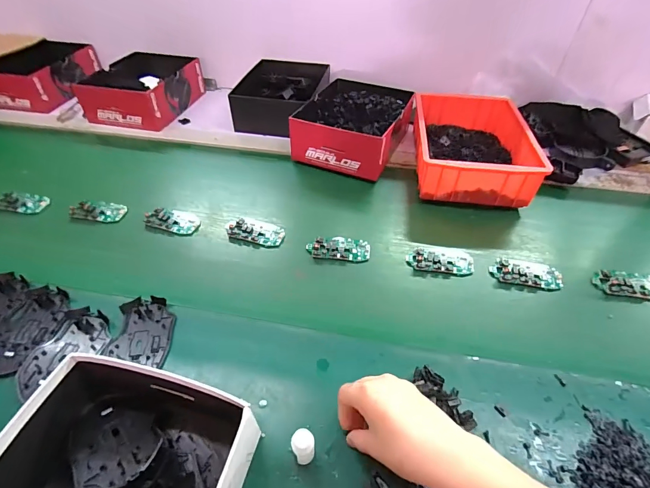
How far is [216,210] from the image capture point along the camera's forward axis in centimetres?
63.6

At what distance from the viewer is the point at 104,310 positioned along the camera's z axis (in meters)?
0.467

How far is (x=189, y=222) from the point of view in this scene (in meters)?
0.604

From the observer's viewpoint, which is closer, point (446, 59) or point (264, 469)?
point (264, 469)

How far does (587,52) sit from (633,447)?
788 millimetres

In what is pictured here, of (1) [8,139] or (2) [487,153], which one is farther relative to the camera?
(1) [8,139]

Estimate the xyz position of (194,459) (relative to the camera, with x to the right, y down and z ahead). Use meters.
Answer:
(-0.129, 0.214, 0.352)

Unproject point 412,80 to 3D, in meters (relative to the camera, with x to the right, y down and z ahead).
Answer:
(0.221, -0.411, 0.890)

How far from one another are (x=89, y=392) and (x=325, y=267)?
0.330 meters

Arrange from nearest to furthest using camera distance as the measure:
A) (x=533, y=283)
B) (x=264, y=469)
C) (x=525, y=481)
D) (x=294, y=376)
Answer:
(x=525, y=481)
(x=264, y=469)
(x=294, y=376)
(x=533, y=283)

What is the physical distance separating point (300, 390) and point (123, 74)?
909 mm

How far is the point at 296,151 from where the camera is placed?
2.331 ft

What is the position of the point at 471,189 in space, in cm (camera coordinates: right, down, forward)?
(25.4, -9.4, 61.3)

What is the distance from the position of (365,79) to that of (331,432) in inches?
32.77

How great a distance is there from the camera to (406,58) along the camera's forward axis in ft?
2.939

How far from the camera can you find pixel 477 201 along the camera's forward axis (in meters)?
0.635

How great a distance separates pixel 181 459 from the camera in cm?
34.7

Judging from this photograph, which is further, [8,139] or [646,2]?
[8,139]

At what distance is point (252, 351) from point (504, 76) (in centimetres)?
82.8

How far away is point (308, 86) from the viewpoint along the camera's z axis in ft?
2.846

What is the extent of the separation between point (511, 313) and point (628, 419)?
16.6cm

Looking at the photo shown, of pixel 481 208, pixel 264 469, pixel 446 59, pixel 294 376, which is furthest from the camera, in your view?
pixel 446 59

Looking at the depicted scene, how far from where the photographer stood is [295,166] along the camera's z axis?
2.451 feet
